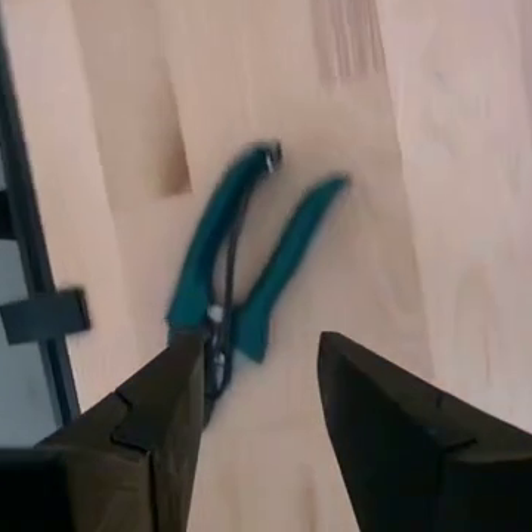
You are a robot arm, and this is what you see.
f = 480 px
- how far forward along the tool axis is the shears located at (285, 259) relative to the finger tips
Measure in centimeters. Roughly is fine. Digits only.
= 9
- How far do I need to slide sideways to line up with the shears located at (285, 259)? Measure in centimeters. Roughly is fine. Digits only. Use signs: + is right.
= 2
